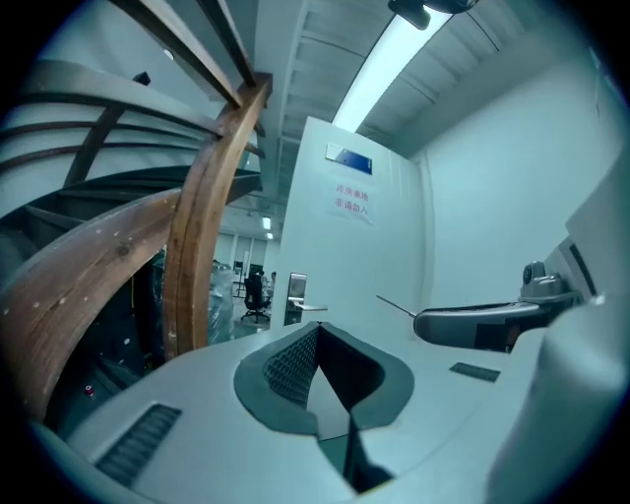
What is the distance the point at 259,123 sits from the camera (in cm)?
97.6

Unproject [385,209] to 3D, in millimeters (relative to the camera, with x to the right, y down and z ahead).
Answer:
(373, -228, 753)

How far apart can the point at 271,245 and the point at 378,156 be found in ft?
11.286

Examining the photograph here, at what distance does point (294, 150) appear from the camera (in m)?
1.566

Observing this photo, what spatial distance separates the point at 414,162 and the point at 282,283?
1.243m

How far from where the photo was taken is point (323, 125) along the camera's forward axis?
68.9 centimetres

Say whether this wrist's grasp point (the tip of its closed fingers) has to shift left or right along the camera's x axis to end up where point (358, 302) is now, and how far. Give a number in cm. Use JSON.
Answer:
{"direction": "right", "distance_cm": 19.0}

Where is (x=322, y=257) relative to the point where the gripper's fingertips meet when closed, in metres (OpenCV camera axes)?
(0.016, -0.026, 0.522)

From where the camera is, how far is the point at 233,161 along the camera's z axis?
1.913ft

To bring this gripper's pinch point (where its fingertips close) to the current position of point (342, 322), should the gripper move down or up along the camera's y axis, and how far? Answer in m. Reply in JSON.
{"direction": "down", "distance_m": 0.274}

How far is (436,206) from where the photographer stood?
2.516 feet

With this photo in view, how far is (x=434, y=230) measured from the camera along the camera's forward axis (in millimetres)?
772

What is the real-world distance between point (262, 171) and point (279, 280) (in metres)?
1.762

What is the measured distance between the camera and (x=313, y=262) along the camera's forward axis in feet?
2.033

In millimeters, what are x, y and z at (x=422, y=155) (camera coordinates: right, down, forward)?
(787, -714, 854)

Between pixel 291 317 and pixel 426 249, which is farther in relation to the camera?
pixel 426 249

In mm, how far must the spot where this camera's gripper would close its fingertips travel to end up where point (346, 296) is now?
578

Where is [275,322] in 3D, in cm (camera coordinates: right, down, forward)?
(-16.9, 29.0, 55.7)

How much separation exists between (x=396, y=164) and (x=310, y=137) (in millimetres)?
568

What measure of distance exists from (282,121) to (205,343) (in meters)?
1.637

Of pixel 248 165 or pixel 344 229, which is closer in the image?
pixel 344 229

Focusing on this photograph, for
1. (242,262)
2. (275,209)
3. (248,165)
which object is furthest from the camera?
(242,262)

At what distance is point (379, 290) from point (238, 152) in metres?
0.984

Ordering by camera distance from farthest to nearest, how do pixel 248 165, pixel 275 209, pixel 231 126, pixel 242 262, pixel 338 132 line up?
1. pixel 242 262
2. pixel 275 209
3. pixel 248 165
4. pixel 338 132
5. pixel 231 126

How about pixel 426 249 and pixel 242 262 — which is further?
pixel 242 262

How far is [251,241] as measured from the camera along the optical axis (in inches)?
149.53

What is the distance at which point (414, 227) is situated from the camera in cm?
81.0
